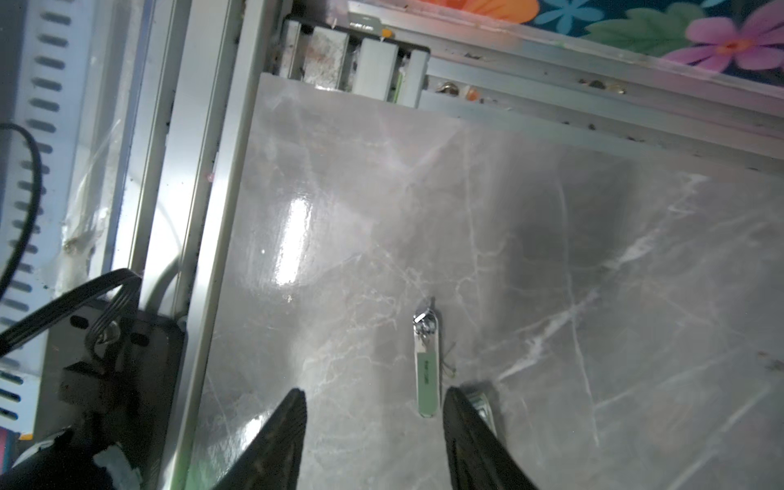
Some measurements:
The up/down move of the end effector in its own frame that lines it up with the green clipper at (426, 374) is 4.0 cm down.
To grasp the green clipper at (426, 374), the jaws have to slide right.
